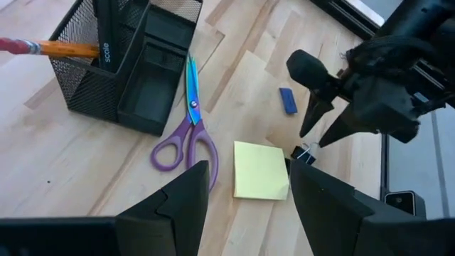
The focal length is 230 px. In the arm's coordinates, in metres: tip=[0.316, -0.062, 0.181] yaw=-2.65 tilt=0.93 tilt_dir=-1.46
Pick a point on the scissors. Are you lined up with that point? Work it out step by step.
Scissors: pixel (192, 121)
Spot straight below the gripper: (167, 218)
Error right in the picture ≈ 0.016 m
Error up in the picture ≈ 0.119 m
Picture right, in the arm's axes = (cos(yaw), sin(yaw)) = (cos(-2.65), sin(-2.65)) = (-0.882, -0.472)
Picture up, in the arm's axes = (-sin(yaw), cos(yaw)) = (0.472, -0.882)
Move = error right × picture right + error up × picture up = 0.016 × (-0.882, -0.472) + 0.119 × (0.472, -0.882) = (0.042, -0.113) m
New position = tip + move = (0.316, -0.062) + (0.042, -0.113) = (0.358, -0.175) m
Length of the move = √(0.042² + (-0.113)²) = 0.121 m
Lined up (within 0.02 m)? 0.121 ≥ 0.02, so no
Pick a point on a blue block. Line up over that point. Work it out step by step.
Blue block: pixel (285, 91)
Spot straight below the gripper: (167, 218)
Error right in the picture ≈ 0.170 m
Error up in the picture ≈ 0.212 m
Picture right, in the arm's axes = (cos(yaw), sin(yaw)) = (cos(-2.65), sin(-2.65)) = (-0.882, -0.472)
Picture up, in the arm's axes = (-sin(yaw), cos(yaw)) = (0.472, -0.882)
Move = error right × picture right + error up × picture up = 0.170 × (-0.882, -0.472) + 0.212 × (0.472, -0.882) = (-0.050, -0.267) m
New position = tip + move = (0.316, -0.062) + (-0.050, -0.267) = (0.266, -0.329) m
Length of the move = √((-0.050)² + (-0.267)²) = 0.272 m
Already lined up (within 0.02 m)? 0.272 ≥ 0.02, so no
